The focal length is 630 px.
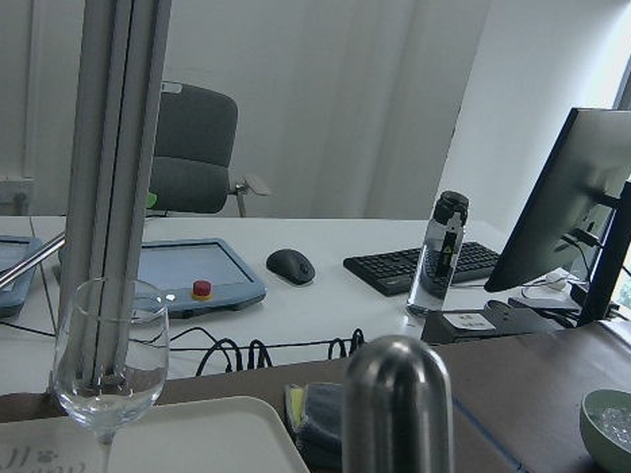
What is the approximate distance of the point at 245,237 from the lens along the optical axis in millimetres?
1381

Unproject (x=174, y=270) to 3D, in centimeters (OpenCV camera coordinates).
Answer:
(-24.5, 6.0, 112.0)

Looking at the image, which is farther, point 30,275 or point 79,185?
point 30,275

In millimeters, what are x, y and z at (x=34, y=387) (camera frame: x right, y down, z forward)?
(-345, 185, 805)

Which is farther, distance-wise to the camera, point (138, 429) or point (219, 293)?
point (219, 293)

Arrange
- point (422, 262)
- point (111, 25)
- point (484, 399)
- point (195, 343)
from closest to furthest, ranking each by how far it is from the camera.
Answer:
point (111, 25), point (484, 399), point (195, 343), point (422, 262)

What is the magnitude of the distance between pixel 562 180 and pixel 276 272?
567 mm

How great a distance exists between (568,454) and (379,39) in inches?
80.42

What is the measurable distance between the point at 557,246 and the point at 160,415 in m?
0.768

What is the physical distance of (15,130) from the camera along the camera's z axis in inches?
88.77

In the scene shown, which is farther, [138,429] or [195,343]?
[195,343]

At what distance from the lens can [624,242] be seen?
43.14 inches

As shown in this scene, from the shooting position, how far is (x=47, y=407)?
2.020 ft

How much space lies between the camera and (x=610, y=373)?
2.968 feet

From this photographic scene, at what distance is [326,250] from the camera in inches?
55.20

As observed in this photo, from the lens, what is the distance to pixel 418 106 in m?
2.400

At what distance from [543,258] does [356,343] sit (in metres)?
0.402

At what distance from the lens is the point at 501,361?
2.871 ft

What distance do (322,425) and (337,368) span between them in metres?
0.146

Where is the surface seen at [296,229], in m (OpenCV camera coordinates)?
(-0.044, -0.018, 1.489)

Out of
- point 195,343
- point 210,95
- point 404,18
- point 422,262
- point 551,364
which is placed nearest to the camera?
point 551,364

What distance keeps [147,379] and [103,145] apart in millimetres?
205

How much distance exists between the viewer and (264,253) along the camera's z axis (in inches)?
52.30
